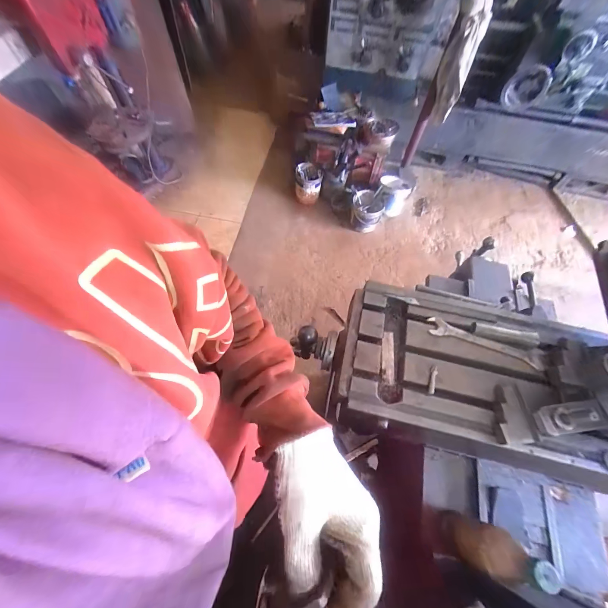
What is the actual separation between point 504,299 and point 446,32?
1344 millimetres

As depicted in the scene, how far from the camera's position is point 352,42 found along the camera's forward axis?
129.4 cm

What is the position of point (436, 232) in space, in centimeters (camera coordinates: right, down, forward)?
(81.7, -44.3, 172.7)

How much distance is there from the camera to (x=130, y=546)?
0.144 metres

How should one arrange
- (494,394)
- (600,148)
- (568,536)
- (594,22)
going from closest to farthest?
(494,394) → (568,536) → (594,22) → (600,148)

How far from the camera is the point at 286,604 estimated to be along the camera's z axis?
0.222 metres

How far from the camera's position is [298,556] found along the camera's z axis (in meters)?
0.219

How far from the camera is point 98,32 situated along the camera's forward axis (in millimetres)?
1131

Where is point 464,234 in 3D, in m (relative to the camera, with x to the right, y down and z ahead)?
(0.978, -0.422, 1.707)

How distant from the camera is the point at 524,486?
1.794 feet

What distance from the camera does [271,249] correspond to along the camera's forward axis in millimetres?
1674

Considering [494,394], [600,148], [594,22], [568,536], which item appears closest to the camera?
[494,394]

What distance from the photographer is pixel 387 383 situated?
49.5 cm

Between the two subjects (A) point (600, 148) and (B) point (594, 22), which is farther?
(A) point (600, 148)

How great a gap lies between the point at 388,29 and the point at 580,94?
2.985ft

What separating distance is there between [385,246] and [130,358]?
1644mm

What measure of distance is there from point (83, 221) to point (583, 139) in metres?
2.194

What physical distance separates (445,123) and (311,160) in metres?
0.768

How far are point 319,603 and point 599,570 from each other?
638mm

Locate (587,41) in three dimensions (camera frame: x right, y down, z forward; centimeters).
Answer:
(109.1, -101.0, 107.7)

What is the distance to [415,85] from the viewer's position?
1.558 m

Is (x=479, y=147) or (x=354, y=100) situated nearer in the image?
(x=354, y=100)

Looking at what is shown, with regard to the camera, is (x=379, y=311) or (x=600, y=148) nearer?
(x=379, y=311)
